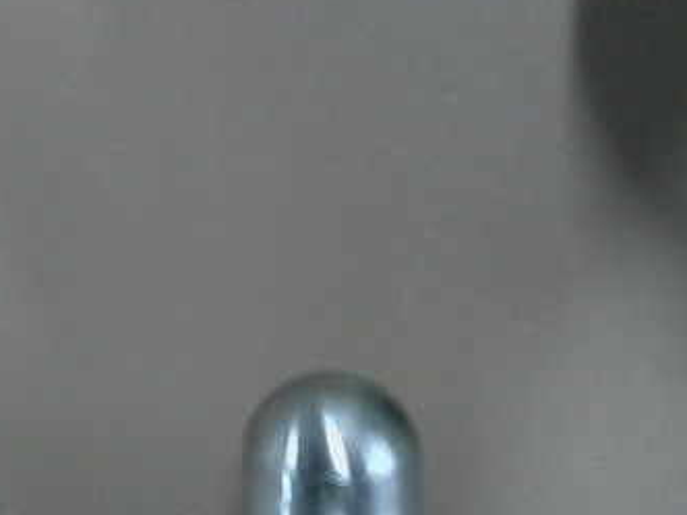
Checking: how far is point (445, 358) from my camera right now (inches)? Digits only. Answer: 7.6
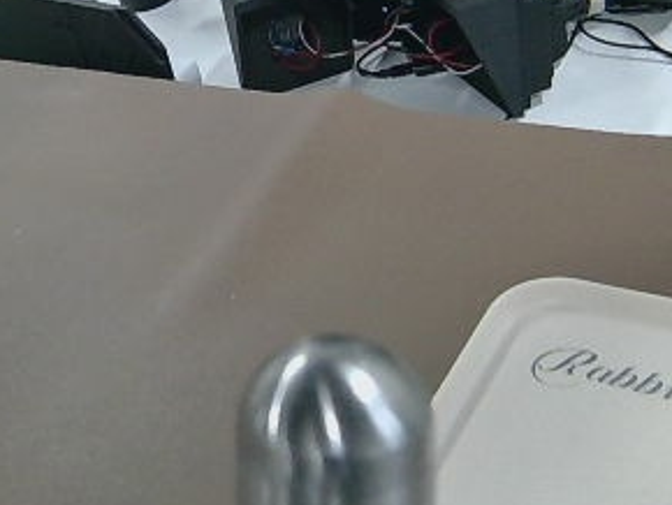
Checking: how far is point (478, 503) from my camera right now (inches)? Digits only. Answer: 18.9
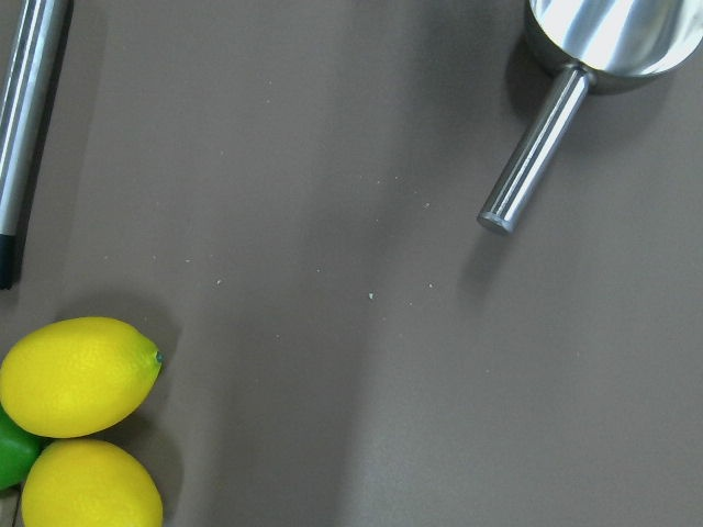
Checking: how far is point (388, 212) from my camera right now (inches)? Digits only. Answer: 12.4
